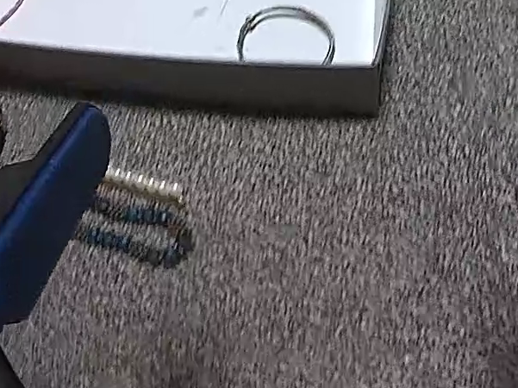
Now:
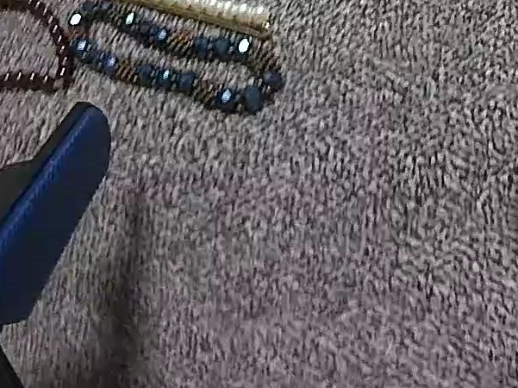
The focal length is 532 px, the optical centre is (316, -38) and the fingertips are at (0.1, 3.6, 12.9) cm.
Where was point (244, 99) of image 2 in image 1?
[166, 256]
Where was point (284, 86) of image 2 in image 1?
[194, 247]
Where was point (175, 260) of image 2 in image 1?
[125, 368]
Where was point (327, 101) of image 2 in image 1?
[225, 259]
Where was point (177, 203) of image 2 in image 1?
[123, 330]
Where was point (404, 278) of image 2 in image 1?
[285, 382]
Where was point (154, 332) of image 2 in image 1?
out of view
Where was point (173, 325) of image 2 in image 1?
out of view
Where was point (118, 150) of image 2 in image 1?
[78, 293]
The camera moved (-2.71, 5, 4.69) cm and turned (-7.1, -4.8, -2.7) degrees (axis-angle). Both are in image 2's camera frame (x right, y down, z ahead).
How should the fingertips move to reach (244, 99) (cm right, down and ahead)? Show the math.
Same point in image 1: (166, 256)
Lens distortion: too large to triangulate
Estimated depth ≈ 14.7 cm
Right of the camera = (x − centre x) × depth ÷ focal length = (244 − 316) × 14.7 ÷ 532 = -2.0 cm
Down from the camera = (y − centre y) × depth ÷ focal length = (99 − (-38)) × 14.7 ÷ 532 = 3.8 cm
Offset = (right, down, depth) − fingertips = (-2.0, 3.8, 14.7) − (0.1, 3.6, 12.9) = (-2.1, 0.2, 1.8) cm
If I closed now, would that point be between the fingertips? no
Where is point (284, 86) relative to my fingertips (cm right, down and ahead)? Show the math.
Same point in image 1: (194, 247)
Lens distortion: too large to triangulate
Estimated depth ≈ 15.2 cm
Right of the camera = (x − centre x) × depth ÷ focal length = (284 − 316) × 15.2 ÷ 532 = -0.9 cm
Down from the camera = (y − centre y) × depth ÷ focal length = (86 − (-38)) × 15.2 ÷ 532 = 3.5 cm
Offset = (right, down, depth) − fingertips = (-0.9, 3.5, 15.2) − (0.1, 3.6, 12.9) = (-1.0, -0.1, 2.3) cm
If I closed now, would that point be between the fingertips? no
